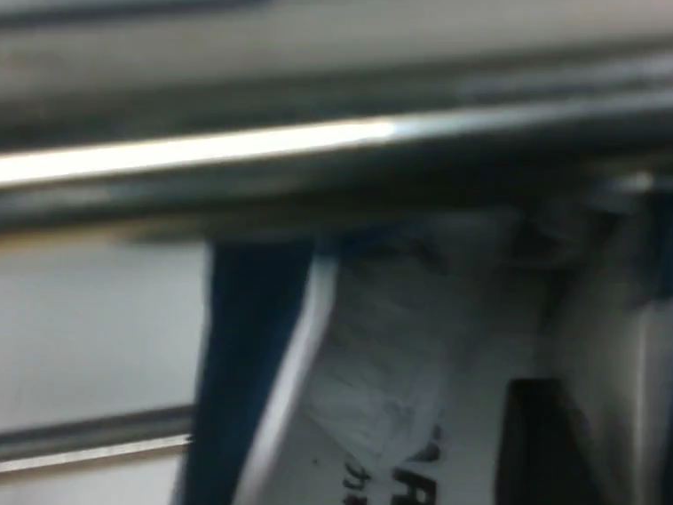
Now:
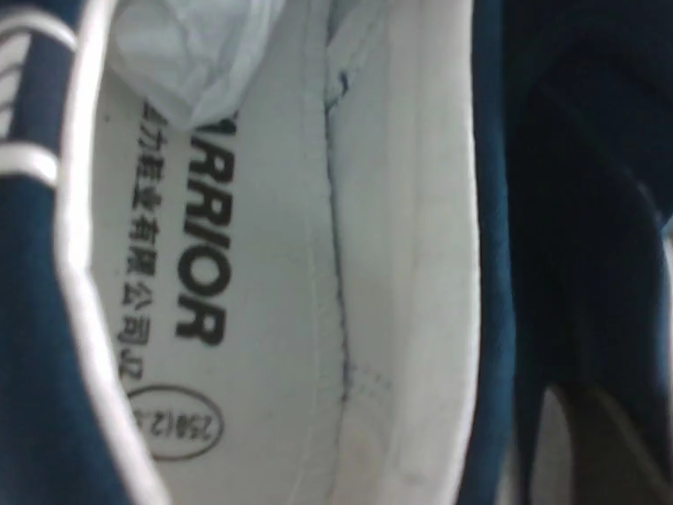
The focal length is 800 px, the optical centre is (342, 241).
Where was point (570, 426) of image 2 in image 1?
on the gripper
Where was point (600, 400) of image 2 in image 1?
on the gripper
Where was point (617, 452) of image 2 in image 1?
on the gripper
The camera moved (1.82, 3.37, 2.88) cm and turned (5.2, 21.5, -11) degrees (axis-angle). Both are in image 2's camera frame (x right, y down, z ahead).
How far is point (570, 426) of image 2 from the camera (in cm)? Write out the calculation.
Match in image 1: it moves with the camera, so can't triangulate
Depth by eye ≈ 10.1 cm
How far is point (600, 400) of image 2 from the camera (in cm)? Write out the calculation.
Match in image 1: it moves with the camera, so can't triangulate
Depth by eye ≈ 10.6 cm
